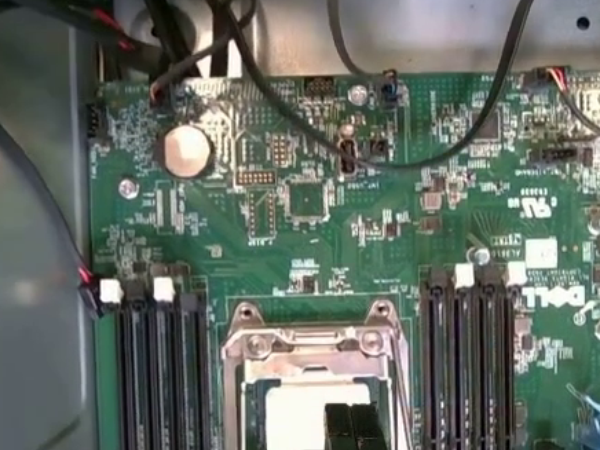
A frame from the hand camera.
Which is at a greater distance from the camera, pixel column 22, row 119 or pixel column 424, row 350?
Pixel column 424, row 350
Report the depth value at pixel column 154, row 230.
About 8.8 in
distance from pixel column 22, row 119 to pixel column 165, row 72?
About 2.0 in
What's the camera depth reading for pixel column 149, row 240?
About 8.8 in
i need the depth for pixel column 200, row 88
About 8.9 in
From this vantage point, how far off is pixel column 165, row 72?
About 7.8 in
